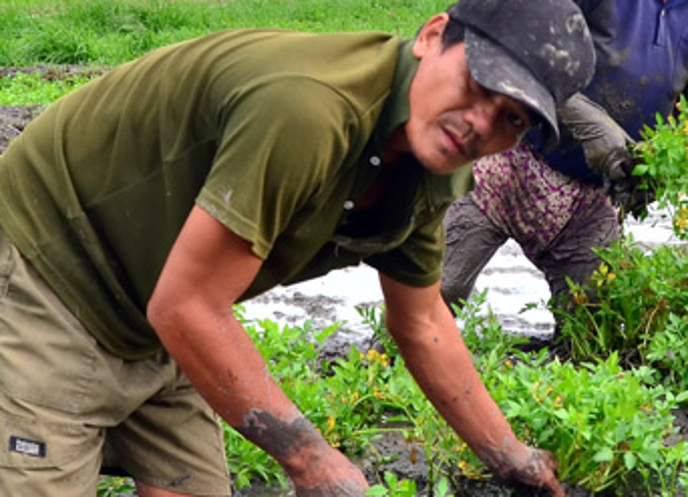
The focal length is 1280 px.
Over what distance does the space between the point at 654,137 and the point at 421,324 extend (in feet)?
5.69

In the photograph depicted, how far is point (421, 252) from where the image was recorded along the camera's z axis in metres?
3.15

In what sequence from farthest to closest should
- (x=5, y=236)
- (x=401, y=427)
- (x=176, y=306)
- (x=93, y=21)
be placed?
(x=93, y=21)
(x=401, y=427)
(x=5, y=236)
(x=176, y=306)

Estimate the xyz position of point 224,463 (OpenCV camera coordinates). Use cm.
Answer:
(-35, 62, 370)

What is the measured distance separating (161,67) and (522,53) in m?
0.84

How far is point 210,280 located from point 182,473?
3.70ft

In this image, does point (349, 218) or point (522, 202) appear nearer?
point (349, 218)

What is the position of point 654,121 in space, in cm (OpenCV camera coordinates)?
(125, -51, 514)

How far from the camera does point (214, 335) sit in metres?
2.69

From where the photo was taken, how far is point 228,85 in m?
2.65

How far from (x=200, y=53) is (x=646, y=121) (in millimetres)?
2739

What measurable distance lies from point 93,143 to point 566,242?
280cm

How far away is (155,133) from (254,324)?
9.48ft

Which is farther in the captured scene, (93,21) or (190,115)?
(93,21)

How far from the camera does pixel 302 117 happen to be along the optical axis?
248 cm

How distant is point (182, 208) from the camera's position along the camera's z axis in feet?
9.43

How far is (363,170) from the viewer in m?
2.74

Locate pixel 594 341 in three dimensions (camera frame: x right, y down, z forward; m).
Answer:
(1.05, 0.39, 5.36)

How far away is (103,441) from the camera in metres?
3.48

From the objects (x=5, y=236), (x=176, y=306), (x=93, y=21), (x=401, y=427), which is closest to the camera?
(x=176, y=306)

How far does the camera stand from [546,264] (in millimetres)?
5475

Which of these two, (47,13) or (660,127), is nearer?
(660,127)

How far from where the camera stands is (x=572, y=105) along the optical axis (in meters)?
4.79
